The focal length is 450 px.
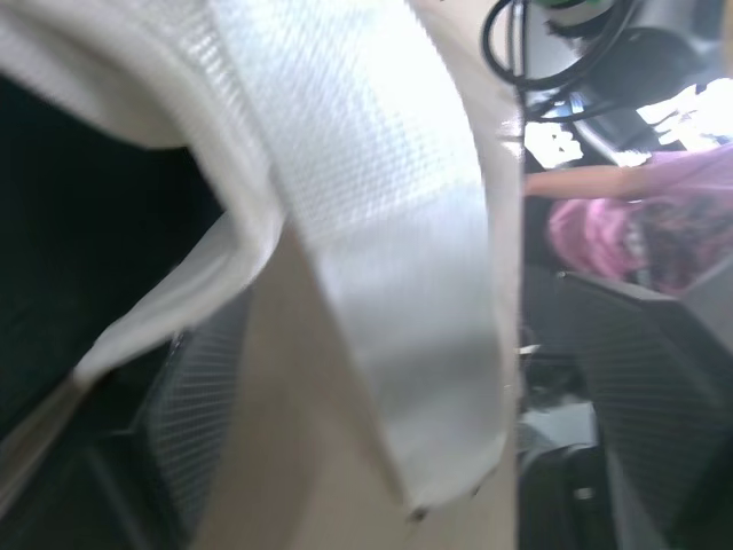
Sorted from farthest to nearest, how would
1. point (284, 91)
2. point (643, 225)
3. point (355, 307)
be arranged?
point (643, 225) → point (355, 307) → point (284, 91)

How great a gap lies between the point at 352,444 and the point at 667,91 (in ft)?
0.98

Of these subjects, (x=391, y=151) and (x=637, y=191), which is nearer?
(x=391, y=151)

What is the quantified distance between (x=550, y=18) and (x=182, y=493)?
12.31 inches

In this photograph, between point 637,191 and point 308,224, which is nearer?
point 308,224

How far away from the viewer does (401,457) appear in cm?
11.8

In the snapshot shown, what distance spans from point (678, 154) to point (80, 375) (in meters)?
1.15

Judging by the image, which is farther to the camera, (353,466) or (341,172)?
(353,466)

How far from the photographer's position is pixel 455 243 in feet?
0.27

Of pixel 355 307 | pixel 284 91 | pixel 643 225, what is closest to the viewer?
pixel 284 91

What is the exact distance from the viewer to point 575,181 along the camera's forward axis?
967 millimetres

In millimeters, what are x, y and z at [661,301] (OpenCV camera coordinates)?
(49, 5, 76)

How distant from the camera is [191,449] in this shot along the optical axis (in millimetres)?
62

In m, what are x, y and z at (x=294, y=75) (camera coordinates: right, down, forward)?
(-0.010, -0.028, 0.062)

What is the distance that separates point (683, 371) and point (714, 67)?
0.28 meters

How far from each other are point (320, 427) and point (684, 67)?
0.30m

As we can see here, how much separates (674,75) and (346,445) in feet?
0.96

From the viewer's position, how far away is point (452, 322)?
9.3 centimetres

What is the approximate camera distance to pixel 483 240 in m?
0.09

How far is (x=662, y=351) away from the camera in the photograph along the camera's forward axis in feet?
0.22

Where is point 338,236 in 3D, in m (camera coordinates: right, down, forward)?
(-0.005, -0.006, 0.073)

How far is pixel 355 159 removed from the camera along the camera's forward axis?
69 mm

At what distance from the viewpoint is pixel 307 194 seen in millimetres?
68
